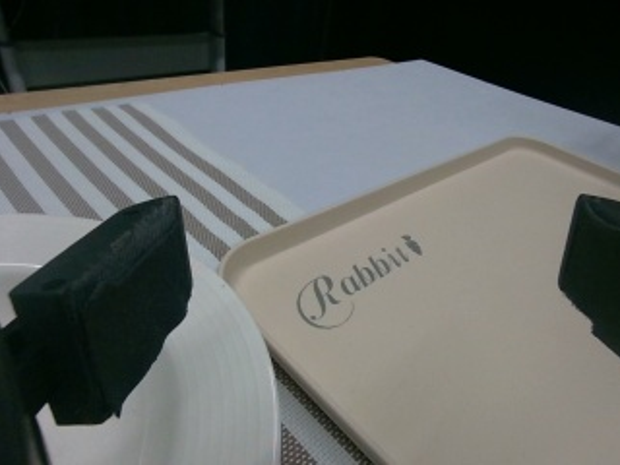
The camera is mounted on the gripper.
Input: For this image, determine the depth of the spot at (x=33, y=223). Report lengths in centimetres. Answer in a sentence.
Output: Measured from the camera, the spot at (x=33, y=223) is 20.0 centimeters away.
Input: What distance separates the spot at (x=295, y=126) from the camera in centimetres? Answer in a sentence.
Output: From where the picture was taken, the spot at (x=295, y=126) is about 41.5 centimeters away.
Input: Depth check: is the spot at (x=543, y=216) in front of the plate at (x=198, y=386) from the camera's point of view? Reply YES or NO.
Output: NO
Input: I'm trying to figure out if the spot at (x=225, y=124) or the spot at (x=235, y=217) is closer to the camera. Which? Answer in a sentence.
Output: For the spot at (x=225, y=124) versus the spot at (x=235, y=217), closer to the camera is the spot at (x=235, y=217).
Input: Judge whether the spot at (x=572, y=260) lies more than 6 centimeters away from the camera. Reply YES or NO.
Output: YES
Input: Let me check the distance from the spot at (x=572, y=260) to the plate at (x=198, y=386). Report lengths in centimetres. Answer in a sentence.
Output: The distance from the spot at (x=572, y=260) to the plate at (x=198, y=386) is 12.0 centimeters.
